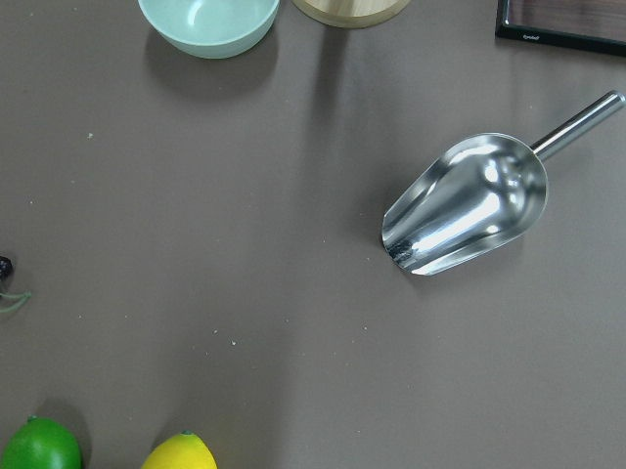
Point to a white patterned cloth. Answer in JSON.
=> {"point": null}
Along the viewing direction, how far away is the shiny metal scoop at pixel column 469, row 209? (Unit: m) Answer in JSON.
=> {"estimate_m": 0.40}
